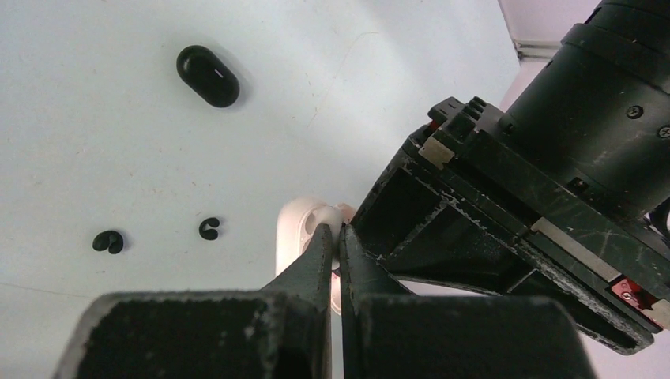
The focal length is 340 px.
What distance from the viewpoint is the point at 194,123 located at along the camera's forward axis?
353 millimetres

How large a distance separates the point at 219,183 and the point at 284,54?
0.166m

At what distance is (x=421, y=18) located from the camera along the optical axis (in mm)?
501

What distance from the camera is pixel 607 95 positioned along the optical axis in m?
0.096

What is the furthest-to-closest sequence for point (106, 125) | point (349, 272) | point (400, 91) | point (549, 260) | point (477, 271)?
point (400, 91), point (106, 125), point (477, 271), point (549, 260), point (349, 272)

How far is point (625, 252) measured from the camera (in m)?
0.095

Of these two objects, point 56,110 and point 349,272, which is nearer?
point 349,272

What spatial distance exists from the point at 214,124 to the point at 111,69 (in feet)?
0.339

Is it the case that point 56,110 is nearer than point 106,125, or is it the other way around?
point 56,110

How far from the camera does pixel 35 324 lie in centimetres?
32.7

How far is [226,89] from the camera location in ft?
1.116

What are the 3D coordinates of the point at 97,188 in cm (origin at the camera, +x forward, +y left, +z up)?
(31.9, 22.7, 0.3)

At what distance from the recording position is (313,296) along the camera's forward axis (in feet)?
0.239

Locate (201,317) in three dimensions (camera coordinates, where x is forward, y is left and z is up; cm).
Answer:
(3.3, 1.3, -1.2)

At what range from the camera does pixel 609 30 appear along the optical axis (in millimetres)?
99

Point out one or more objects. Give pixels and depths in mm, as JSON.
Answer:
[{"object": "white case", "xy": [294, 229], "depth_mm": 154}, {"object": "white earbud", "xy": [329, 214], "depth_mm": 149}, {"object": "black charging case", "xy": [207, 75], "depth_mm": 323}]
